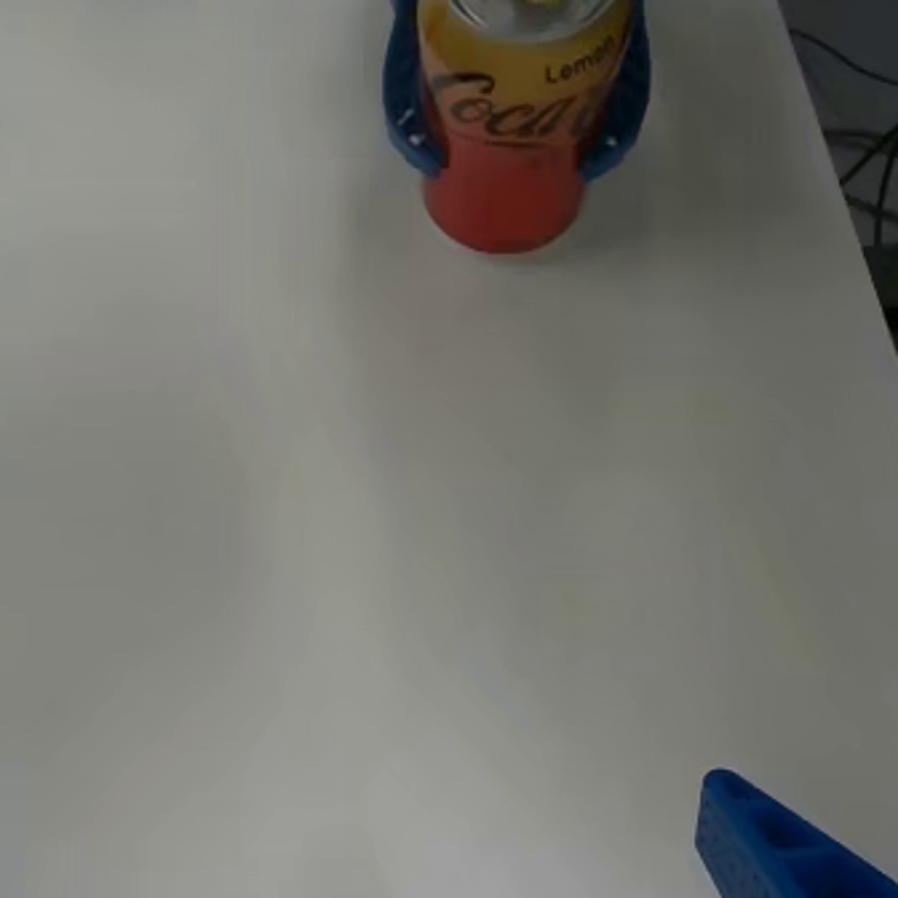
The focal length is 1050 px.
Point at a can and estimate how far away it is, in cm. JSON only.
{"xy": [525, 86], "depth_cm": 29.6}
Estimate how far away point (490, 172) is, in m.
0.346
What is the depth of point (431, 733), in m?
0.339
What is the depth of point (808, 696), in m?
0.332
